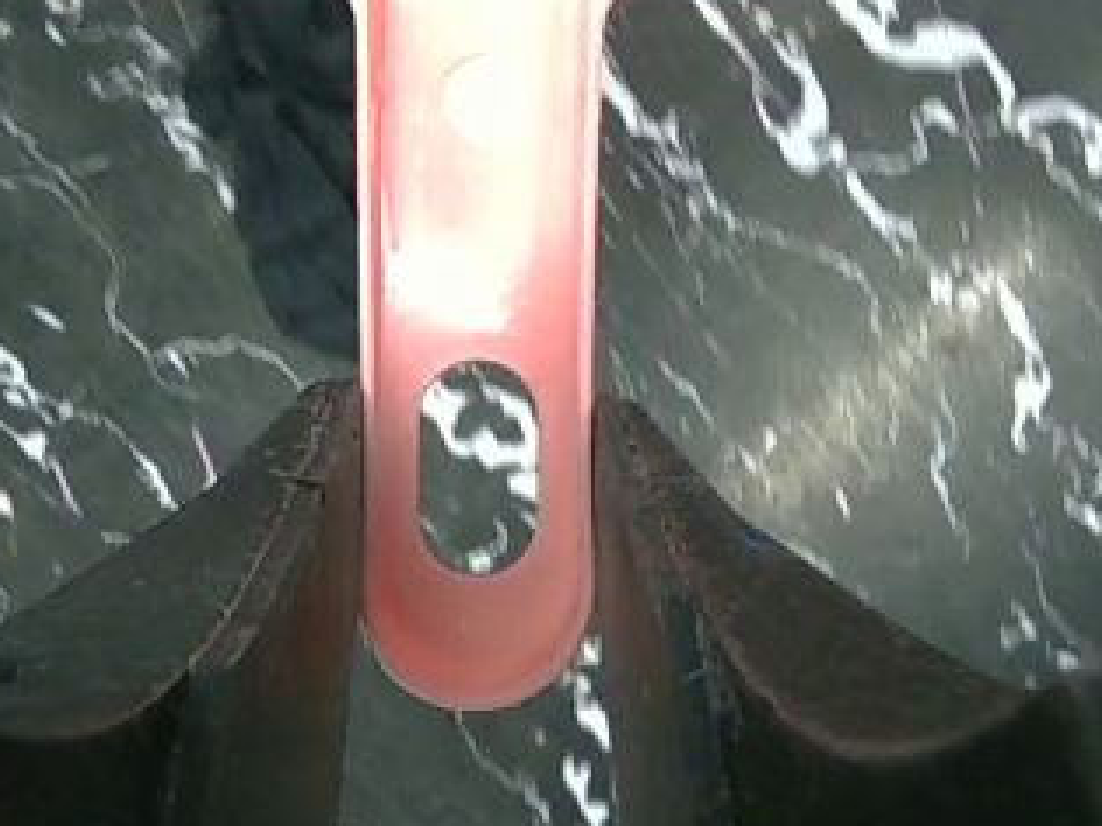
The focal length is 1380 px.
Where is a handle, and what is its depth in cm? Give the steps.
Location: (477, 40)
Endpoints: (362, 329), (592, 329)
Size in pixels = 592 - 362 = 230 px
Actual size ≈ 2.4 cm
Distance from the camera = focal length * actual size / size in pixels = 1380 * 2.4 / 230 = 14.4 cm
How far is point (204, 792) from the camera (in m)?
0.062
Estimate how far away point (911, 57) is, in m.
0.396
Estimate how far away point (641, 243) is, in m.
0.404
